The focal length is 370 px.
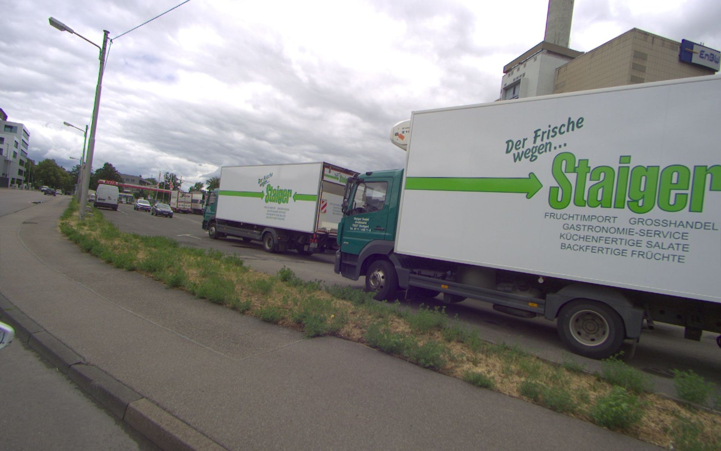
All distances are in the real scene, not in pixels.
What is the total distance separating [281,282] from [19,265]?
461cm

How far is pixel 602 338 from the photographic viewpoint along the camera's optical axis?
515 centimetres

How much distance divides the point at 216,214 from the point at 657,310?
722 inches

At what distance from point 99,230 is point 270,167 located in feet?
22.2

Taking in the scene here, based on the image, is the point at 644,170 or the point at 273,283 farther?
the point at 273,283

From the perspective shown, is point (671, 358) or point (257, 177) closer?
point (671, 358)

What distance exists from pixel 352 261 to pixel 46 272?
17.9ft

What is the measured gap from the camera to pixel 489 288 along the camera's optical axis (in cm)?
648

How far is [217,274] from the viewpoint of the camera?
23.1ft

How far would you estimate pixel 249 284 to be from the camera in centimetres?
661

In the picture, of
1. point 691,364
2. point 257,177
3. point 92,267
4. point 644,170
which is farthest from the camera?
point 257,177

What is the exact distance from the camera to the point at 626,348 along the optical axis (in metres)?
6.07

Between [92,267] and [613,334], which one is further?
[92,267]

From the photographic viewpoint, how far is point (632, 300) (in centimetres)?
519

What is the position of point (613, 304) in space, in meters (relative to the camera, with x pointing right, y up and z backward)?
(3.33, -0.88, -4.91)

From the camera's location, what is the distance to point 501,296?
5.89 meters

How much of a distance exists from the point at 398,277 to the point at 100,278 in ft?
17.4

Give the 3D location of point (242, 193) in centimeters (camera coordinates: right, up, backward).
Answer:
(-564, 193, -1752)

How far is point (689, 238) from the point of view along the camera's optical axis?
14.6ft

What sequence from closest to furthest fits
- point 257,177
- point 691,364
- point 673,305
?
point 673,305
point 691,364
point 257,177

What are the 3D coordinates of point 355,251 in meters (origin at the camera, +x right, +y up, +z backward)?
(-0.14, -0.32, -7.78)

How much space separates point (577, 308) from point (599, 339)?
1.69 ft

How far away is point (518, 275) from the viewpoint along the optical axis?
21.0ft
